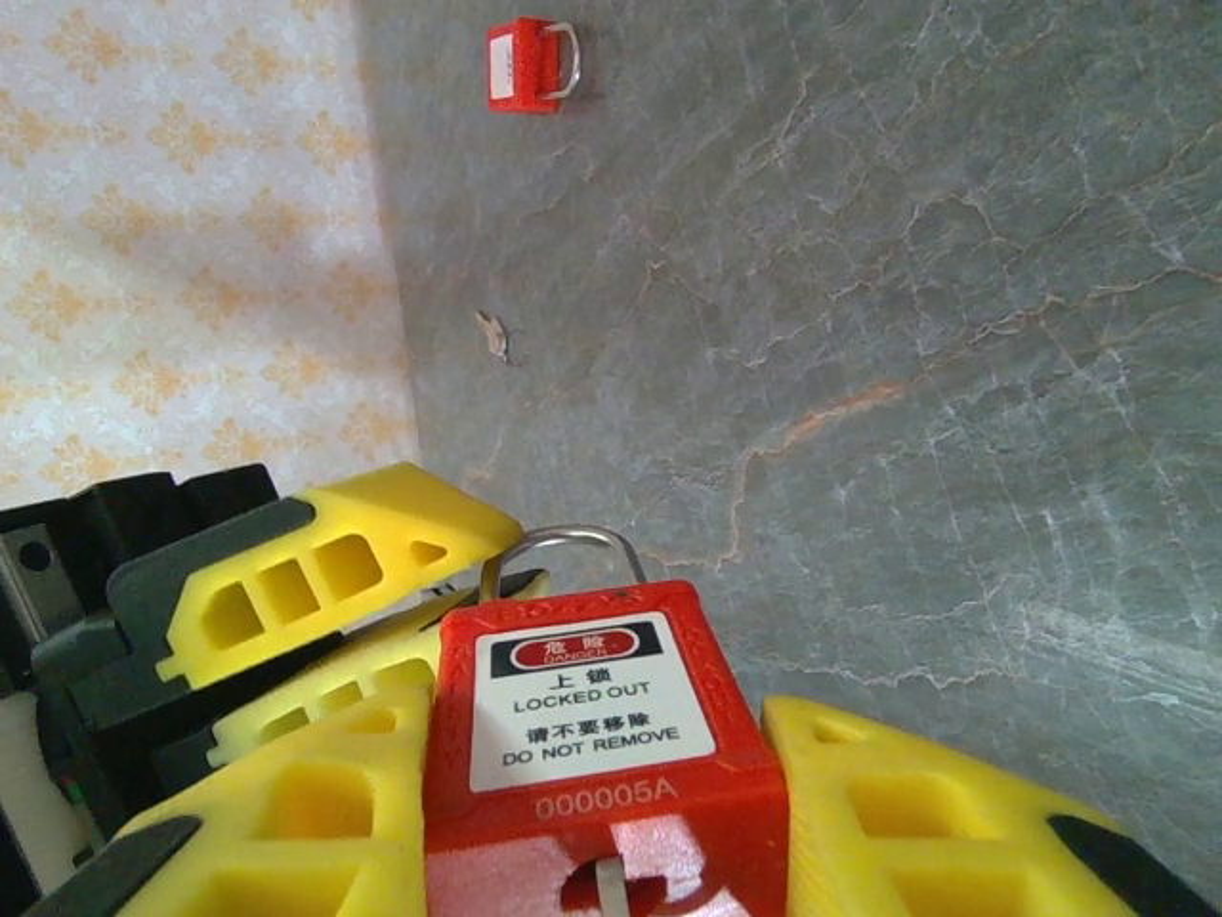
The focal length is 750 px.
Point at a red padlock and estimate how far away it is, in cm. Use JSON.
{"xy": [524, 46], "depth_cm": 34.4}
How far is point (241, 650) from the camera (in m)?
0.137
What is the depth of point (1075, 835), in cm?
6.0
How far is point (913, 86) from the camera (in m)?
0.192
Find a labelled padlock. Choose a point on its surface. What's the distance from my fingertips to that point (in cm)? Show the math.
Where the fingertips would meet: pixel (621, 733), depth ≈ 9.3 cm
Labelled padlock: pixel (600, 759), depth ≈ 7.7 cm
Forward = object depth - fingertip depth = 7.7 - 9.3 = -1.6 cm
Right of the fingertips ≈ -0.2 cm
Down from the fingertips ≈ -0.3 cm
Distance = sqrt(forward^2 + right^2 + down^2) = sqrt((-1.6)^2 + (-0.2)^2 + (-0.3)^2) = 1.6 cm
